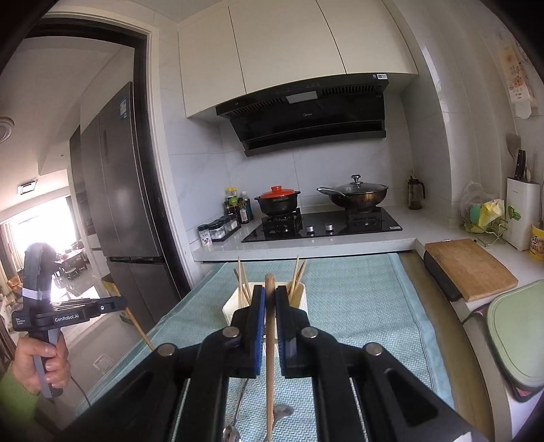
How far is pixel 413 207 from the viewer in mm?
1001

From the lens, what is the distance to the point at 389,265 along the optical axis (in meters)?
0.642

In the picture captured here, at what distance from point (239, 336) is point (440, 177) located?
1071 mm

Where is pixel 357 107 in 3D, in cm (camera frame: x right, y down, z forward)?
(47.3, -67.7, 88.8)

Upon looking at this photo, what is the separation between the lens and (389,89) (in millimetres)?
841

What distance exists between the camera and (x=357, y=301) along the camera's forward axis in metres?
0.524

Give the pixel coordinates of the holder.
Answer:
(235, 308)

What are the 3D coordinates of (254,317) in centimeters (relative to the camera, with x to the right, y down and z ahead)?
(-0.6, 3.7, 8.9)

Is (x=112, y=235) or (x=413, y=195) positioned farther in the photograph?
(x=112, y=235)

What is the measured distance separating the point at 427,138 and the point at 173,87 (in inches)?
53.76

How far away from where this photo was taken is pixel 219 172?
4.305 ft

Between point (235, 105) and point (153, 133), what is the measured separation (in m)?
0.424

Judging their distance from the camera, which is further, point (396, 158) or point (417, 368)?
point (396, 158)

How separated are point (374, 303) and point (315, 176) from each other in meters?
0.946

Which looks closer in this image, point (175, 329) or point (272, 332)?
point (272, 332)

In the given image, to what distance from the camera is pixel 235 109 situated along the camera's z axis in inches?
35.82

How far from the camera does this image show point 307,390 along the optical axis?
0.303 metres

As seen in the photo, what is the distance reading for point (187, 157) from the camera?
1.003 metres
